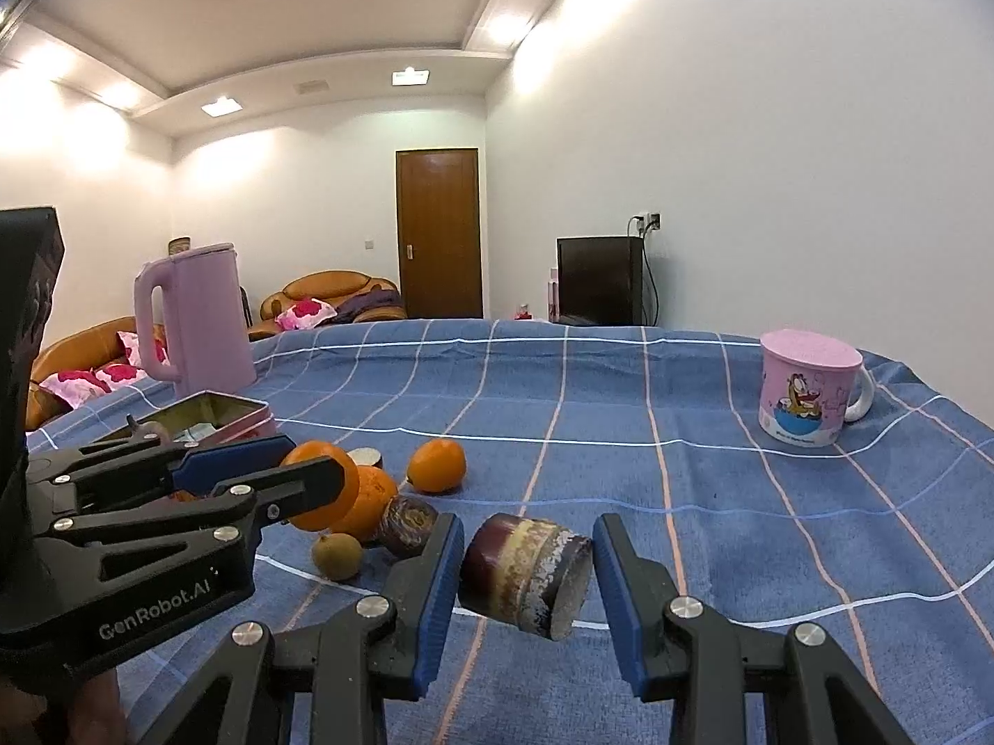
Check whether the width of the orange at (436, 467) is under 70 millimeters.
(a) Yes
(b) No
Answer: (a) Yes
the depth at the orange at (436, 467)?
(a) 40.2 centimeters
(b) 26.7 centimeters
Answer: (b) 26.7 centimeters
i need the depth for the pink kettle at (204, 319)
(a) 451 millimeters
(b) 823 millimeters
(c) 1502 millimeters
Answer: (a) 451 millimeters
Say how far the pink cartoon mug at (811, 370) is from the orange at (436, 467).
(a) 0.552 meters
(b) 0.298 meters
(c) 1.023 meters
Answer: (b) 0.298 meters
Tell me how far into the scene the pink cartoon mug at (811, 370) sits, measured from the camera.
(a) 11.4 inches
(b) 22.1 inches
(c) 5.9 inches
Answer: (a) 11.4 inches
